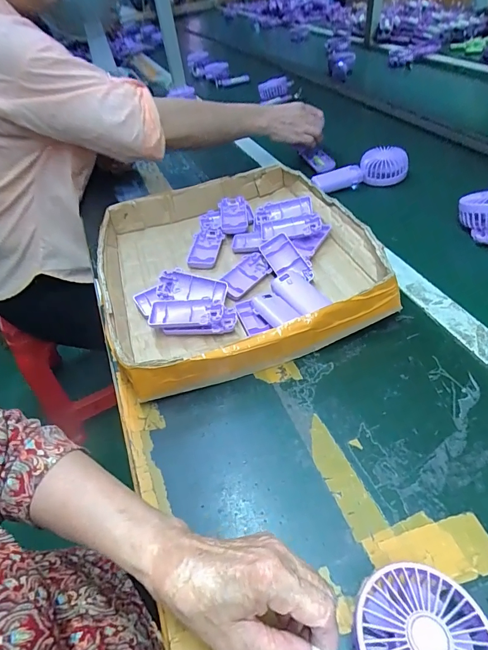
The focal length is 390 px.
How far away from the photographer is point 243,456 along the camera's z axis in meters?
0.389

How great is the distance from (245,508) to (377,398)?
7.12 inches

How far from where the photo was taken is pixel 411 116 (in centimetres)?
100.3

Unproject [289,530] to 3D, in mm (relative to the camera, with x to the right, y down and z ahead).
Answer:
(40, 182, 342)

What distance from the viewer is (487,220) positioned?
1.938ft

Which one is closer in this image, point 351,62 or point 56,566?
point 56,566

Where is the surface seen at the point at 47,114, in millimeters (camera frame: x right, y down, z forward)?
(-330, -353, 649)

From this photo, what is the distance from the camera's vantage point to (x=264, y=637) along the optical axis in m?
0.233

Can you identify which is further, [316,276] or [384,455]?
[316,276]

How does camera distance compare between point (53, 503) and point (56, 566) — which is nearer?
point (53, 503)

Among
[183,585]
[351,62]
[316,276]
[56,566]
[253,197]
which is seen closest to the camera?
[183,585]

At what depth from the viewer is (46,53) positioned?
24.10 inches

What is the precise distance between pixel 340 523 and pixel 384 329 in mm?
246

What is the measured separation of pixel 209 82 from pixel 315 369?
160.3 cm

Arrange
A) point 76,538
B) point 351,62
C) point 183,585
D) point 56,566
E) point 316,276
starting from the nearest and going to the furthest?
point 183,585, point 76,538, point 56,566, point 316,276, point 351,62

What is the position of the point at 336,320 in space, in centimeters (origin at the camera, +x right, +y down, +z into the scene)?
(10.7, -0.5, 44.5)

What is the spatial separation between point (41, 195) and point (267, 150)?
491 millimetres

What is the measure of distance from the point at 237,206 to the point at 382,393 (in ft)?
1.455

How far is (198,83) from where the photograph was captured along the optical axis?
5.361 feet

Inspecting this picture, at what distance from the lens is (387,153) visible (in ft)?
2.518

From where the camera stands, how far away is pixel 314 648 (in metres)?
0.240

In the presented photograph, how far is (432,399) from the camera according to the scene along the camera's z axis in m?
0.417

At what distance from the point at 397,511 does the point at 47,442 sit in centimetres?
31.0
